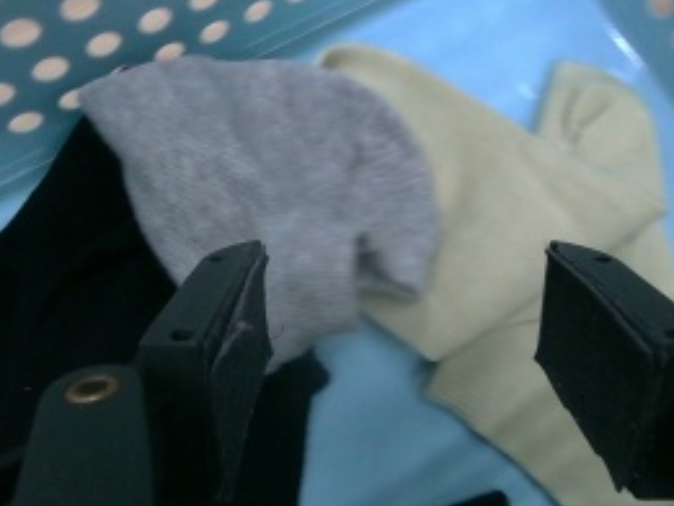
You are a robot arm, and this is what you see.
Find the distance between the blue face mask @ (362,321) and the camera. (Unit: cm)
not found

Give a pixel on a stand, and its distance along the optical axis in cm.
no stand in this image

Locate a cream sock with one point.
(525,223)

